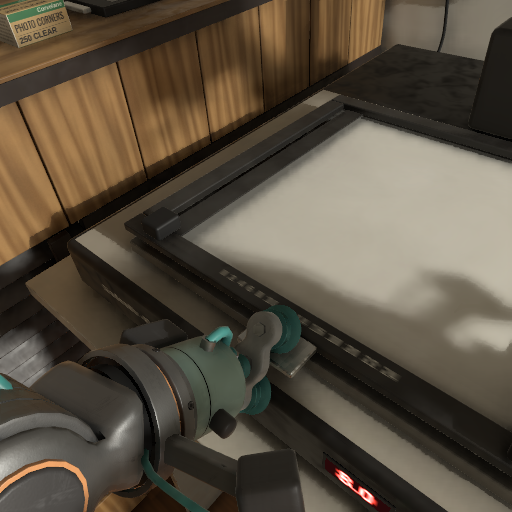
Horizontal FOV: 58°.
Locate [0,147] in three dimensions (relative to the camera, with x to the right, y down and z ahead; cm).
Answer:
(-27.7, -11.8, 50.4)

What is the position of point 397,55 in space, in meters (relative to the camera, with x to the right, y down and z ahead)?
(0.242, -0.343, 0.793)

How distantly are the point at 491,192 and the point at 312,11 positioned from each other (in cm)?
50.7

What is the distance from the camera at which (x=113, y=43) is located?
0.528m

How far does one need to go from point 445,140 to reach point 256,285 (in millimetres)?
330

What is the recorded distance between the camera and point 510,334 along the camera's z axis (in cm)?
34.1

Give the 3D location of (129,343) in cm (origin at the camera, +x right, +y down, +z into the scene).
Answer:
(-7.1, 4.9, 26.1)

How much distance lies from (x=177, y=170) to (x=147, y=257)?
0.307m

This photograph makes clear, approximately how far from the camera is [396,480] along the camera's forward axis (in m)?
0.288

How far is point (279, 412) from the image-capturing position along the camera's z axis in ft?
1.106

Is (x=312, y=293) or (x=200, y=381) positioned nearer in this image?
(x=200, y=381)

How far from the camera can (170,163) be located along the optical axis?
700mm

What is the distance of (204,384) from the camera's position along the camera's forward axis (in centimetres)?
23.4

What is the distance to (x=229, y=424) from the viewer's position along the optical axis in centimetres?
23.4

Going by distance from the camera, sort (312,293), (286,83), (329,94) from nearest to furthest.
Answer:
(312,293) → (329,94) → (286,83)

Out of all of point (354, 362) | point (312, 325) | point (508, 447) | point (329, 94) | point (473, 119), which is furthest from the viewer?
point (329, 94)

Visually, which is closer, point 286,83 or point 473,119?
point 473,119

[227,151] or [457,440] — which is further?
[227,151]

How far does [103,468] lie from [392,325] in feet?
0.795

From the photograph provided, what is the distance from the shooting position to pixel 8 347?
0.624m

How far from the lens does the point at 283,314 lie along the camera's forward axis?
12.06 inches

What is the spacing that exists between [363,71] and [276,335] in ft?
1.973

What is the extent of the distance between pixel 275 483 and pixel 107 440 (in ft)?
0.216
